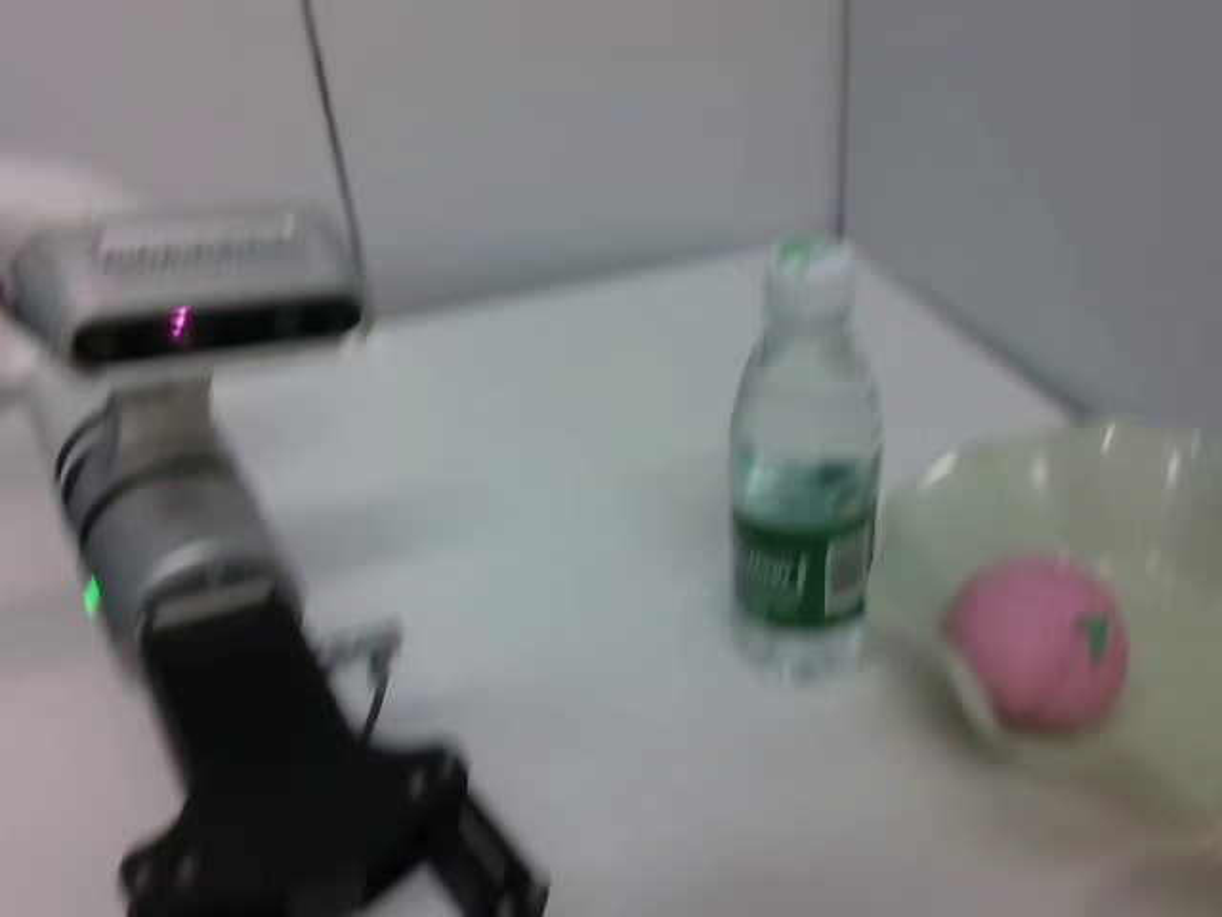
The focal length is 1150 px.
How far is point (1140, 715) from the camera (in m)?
0.466
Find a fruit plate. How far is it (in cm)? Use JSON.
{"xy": [1144, 478], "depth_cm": 52.8}
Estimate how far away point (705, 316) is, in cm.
79.8
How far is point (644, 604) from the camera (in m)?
0.549
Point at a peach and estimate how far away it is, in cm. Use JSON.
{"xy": [1039, 642], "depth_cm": 43.3}
